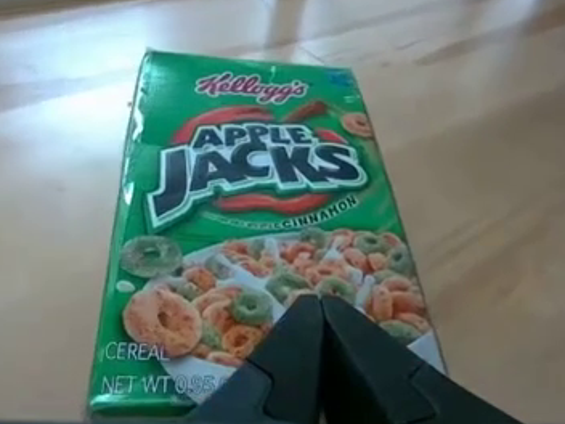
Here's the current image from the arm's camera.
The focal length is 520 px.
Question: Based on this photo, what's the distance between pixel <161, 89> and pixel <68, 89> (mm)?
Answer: Approximately 46 mm.

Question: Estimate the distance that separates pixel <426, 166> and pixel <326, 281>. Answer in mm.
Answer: Approximately 93 mm.

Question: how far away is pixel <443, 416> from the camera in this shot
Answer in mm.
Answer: Approximately 58 mm.

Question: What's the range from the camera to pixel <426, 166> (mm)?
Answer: Approximately 225 mm.

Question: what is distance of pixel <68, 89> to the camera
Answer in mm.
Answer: Approximately 221 mm.

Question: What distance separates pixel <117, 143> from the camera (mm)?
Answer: Approximately 202 mm.

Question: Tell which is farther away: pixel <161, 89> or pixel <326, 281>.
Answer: Pixel <161, 89>.

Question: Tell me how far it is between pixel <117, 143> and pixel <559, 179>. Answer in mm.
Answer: Approximately 192 mm.

